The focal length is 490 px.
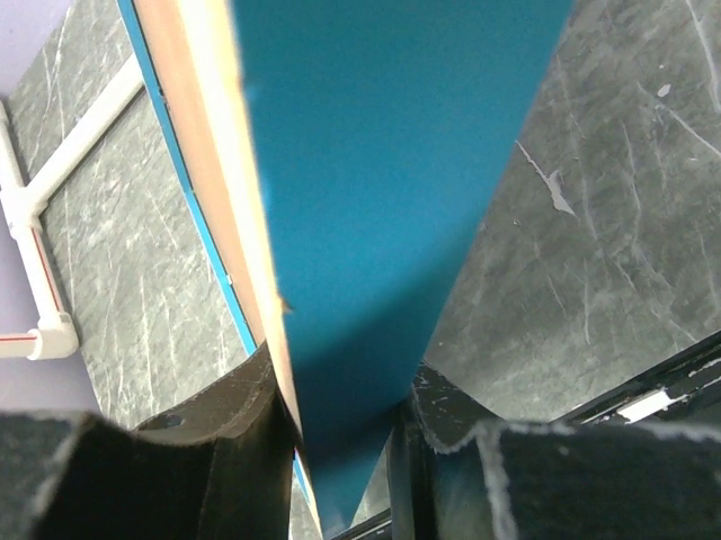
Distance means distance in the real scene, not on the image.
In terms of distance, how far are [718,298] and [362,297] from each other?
288mm

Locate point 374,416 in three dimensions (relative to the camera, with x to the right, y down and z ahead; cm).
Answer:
(0.3, 3.2, 10.5)

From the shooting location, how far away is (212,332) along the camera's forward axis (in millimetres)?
461

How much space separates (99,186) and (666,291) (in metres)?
0.573

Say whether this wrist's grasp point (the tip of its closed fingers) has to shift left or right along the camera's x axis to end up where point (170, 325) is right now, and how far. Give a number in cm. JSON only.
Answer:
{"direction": "left", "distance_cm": 18.7}

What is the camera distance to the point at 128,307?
525 mm

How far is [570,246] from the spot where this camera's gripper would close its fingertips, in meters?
0.217

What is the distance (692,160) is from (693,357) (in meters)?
0.116

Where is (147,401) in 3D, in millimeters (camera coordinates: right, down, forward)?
(-219, 135, 500)

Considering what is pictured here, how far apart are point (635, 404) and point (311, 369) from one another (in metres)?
0.278

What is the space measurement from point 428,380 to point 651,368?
0.249 metres

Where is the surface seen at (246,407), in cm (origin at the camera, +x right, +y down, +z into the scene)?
(-1.9, 2.3, 8.2)

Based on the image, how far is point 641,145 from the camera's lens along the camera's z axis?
29.5 centimetres

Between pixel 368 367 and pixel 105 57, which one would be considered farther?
pixel 105 57

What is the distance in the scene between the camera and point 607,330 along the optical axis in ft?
0.976

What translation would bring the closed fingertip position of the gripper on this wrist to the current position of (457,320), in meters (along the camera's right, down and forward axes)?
(0.073, 0.017, 0.195)

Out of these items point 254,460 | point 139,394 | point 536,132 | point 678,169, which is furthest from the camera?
point 139,394

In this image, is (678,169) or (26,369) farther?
(26,369)

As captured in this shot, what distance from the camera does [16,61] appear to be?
0.661m

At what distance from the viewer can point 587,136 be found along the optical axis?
311mm

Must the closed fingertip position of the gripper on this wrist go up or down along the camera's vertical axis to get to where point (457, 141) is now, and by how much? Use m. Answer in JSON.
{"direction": "up", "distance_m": 0.031}

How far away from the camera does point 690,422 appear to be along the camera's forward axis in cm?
27.1

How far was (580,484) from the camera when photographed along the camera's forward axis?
31 mm

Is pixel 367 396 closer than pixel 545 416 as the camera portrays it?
Yes

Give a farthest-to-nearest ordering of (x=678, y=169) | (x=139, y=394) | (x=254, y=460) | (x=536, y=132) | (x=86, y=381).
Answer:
(x=86, y=381)
(x=139, y=394)
(x=536, y=132)
(x=678, y=169)
(x=254, y=460)

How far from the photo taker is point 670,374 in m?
0.279

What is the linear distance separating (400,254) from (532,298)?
0.282 metres
